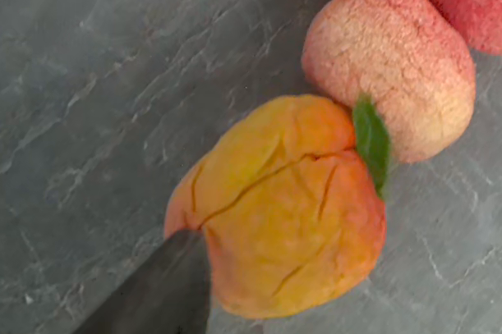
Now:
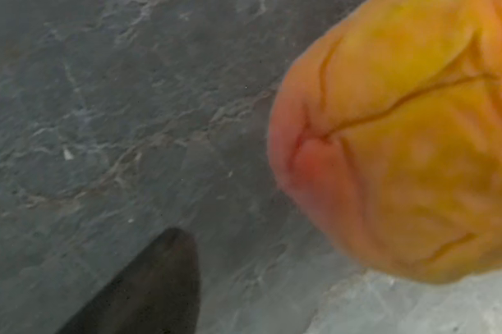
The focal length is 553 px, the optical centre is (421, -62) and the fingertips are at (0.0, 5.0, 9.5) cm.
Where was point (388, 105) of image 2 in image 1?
[234, 198]
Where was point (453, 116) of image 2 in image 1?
[273, 194]
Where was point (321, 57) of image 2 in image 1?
[192, 178]
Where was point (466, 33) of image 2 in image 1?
[275, 140]
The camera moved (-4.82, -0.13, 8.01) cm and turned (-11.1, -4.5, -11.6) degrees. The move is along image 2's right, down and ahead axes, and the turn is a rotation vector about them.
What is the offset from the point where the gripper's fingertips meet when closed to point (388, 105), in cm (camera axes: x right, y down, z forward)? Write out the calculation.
Match in image 1: (234, 198)
Lens distortion: small
Corrected for the turn = (234, 198) rotated by (11.1, 4.5, 11.6) degrees = (257, 39)
Shift in x = 257 - 388 = -131 px
Pixels from centre = 257 - 421 = -164 px
Depth = (focal length × move right - pixels from centre × move ahead) / shift = (553 × (-4.82) - (-164) × 8.01) / (-131) = (-2665.46 - (-1313.64)) / (-131) = -1351.82 / (-131) = 10.3 cm
Right of the camera ≈ -0.6 cm
Down from the camera ≈ 2.9 cm
From the fingertips = (right, down, depth) - fingertips = (-0.6, 2.9, 10.3) - (0.0, 5.0, 9.5) = (-0.6, -2.1, 0.8) cm
Between the fingers? no
